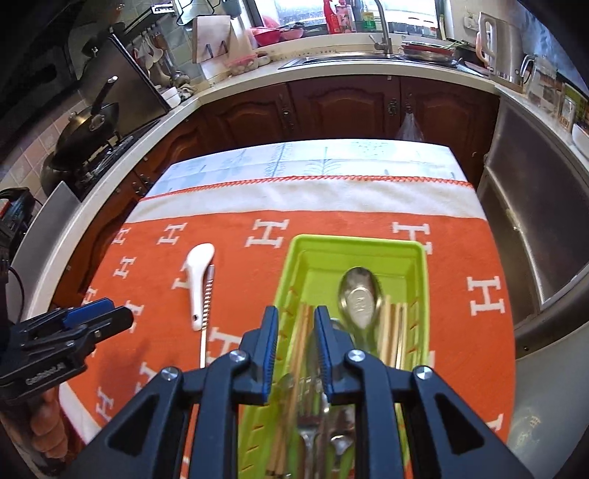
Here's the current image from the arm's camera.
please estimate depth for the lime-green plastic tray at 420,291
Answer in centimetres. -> 15.9 centimetres
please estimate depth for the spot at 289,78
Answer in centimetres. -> 56.3 centimetres
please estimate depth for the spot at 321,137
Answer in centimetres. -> 73.6 centimetres
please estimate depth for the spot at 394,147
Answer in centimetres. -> 34.7 centimetres
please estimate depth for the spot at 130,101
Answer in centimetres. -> 55.9 centimetres
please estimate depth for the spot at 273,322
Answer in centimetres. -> 10.4 centimetres
